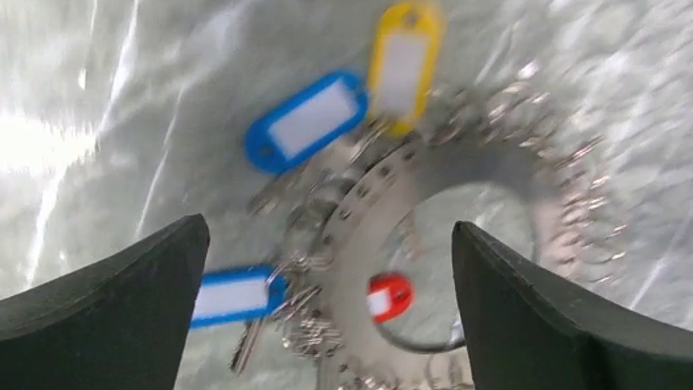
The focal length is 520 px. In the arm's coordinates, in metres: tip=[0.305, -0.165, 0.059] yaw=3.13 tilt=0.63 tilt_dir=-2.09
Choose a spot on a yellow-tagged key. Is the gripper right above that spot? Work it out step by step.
Yellow-tagged key: at (411, 27)
Going straight down, the gripper lands at: (288, 171)
Error right in the picture ≈ 0.047 m
Error up in the picture ≈ 0.052 m
Picture right, in the arm's axes = (cos(yaw), sin(yaw)) = (cos(3.13), sin(3.13)) = (-1.000, 0.012)
Picture up, in the arm's axes = (-sin(yaw), cos(yaw)) = (-0.012, -1.000)
Move = error right × picture right + error up × picture up = 0.047 × (-1.000, 0.012) + 0.052 × (-0.012, -1.000) = (-0.048, -0.051) m
Goal = tip + move = (0.305, -0.165) + (-0.048, -0.051) = (0.257, -0.216) m
Distance to move = √((-0.048)² + (-0.051)²) = 0.070 m
Lined up (within 0.02 m)? 0.070 ≥ 0.02, so no
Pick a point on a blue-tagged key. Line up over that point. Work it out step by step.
Blue-tagged key: at (329, 109)
Going straight down, the gripper lands at: (288, 171)
Error right in the picture ≈ 0.017 m
Error up in the picture ≈ 0.023 m
Picture right, in the arm's axes = (cos(yaw), sin(yaw)) = (cos(3.13), sin(3.13)) = (-1.000, 0.012)
Picture up, in the arm's axes = (-sin(yaw), cos(yaw)) = (-0.012, -1.000)
Move = error right × picture right + error up × picture up = 0.017 × (-1.000, 0.012) + 0.023 × (-0.012, -1.000) = (-0.017, -0.023) m
Goal = tip + move = (0.305, -0.165) + (-0.017, -0.023) = (0.288, -0.188) m
Distance to move = √((-0.017)² + (-0.023)²) = 0.029 m
Already lined up (within 0.02 m)? 0.029 ≥ 0.02, so no
